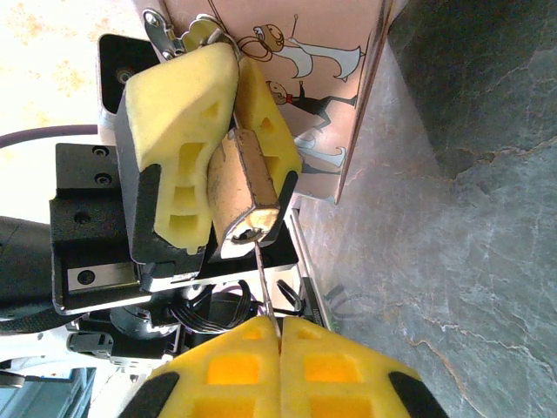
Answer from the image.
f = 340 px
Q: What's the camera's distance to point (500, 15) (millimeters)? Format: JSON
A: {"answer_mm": 155}
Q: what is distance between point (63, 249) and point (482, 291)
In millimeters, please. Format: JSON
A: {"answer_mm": 174}
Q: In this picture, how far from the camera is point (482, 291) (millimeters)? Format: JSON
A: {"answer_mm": 148}
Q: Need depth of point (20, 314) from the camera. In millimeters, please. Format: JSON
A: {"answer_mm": 179}
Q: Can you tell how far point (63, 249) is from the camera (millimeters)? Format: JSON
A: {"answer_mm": 129}
